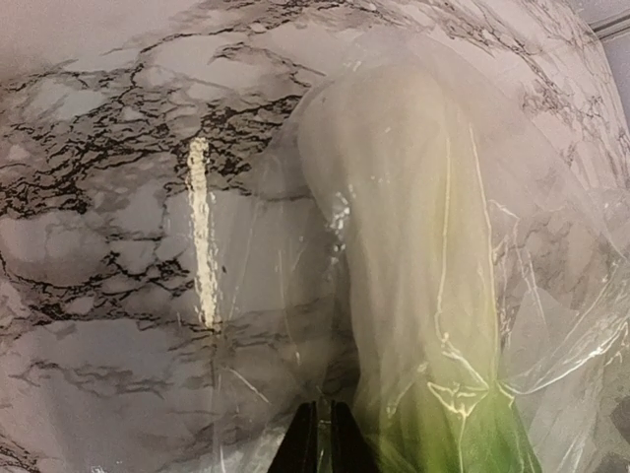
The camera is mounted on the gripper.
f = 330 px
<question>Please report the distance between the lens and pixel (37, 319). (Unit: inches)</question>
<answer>2.9 in</answer>
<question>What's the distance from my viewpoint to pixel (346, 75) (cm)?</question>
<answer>12.6 cm</answer>
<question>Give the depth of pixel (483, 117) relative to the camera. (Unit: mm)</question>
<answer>169 mm</answer>
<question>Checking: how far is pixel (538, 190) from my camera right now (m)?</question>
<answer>0.192 m</answer>
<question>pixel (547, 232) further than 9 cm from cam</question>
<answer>Yep</answer>
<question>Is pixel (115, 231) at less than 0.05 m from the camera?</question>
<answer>Nope</answer>
